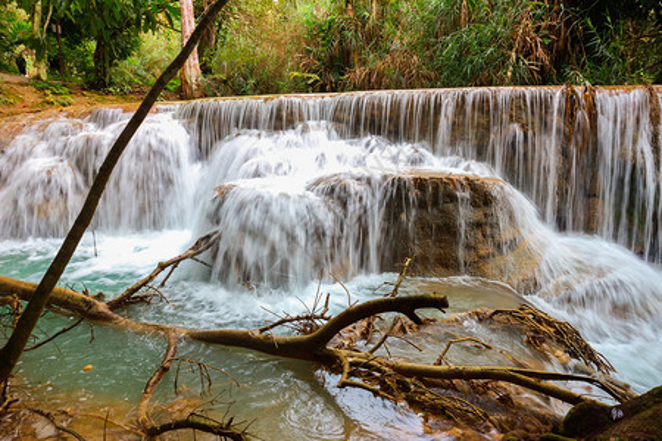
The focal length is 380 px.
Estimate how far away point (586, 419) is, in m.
1.427
